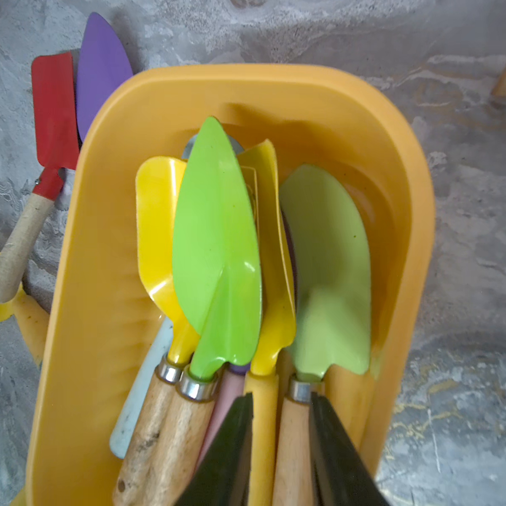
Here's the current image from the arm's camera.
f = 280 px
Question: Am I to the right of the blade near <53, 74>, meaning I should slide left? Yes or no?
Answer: Yes

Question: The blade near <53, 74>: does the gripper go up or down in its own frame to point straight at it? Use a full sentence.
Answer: To aim directly at the blade near <53, 74>, the end effector must shift, in its own frame, up.

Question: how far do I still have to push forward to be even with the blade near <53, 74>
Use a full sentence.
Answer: Projected onto the approach axis, the distance from the fingertips to the blade near <53, 74> comes to 0.220 m.

